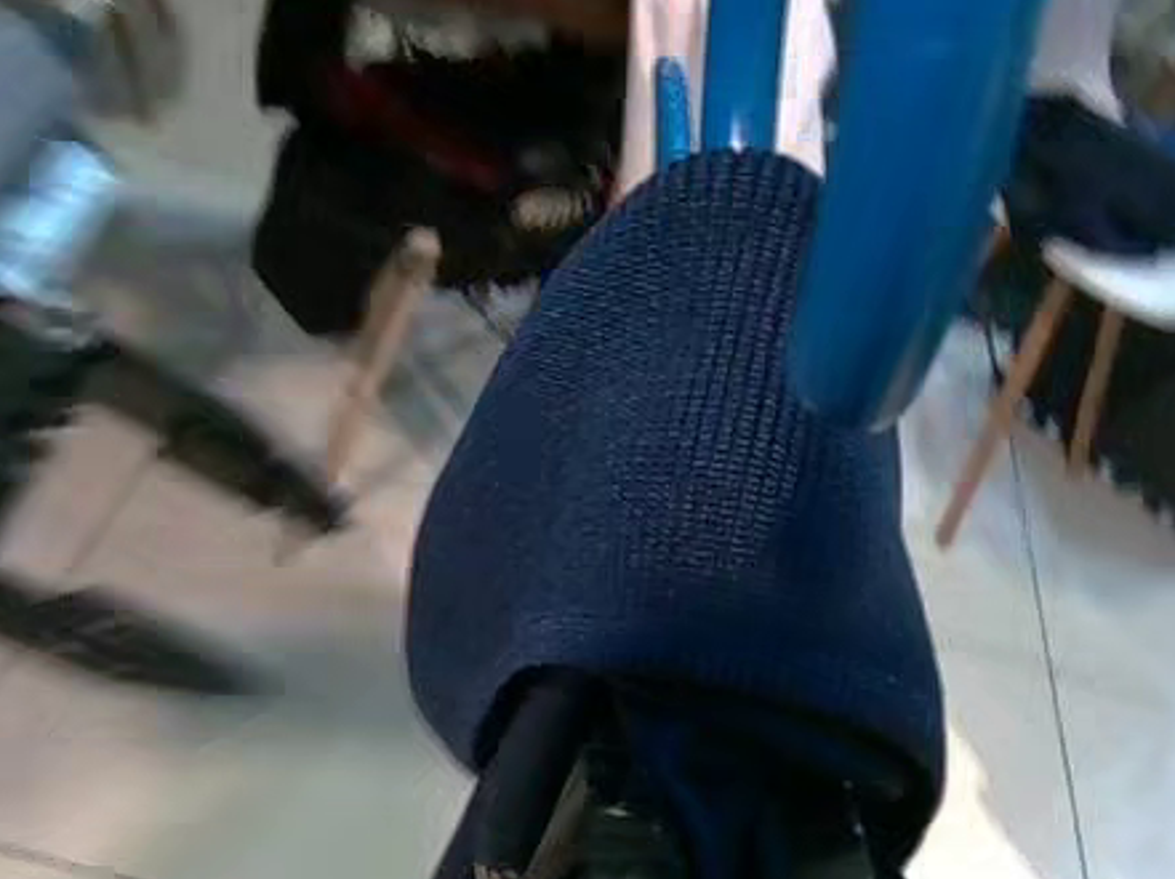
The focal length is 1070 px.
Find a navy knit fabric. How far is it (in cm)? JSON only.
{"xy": [646, 518], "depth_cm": 9.4}
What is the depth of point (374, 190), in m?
0.908
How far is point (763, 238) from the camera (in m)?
0.091
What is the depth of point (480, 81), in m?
0.936
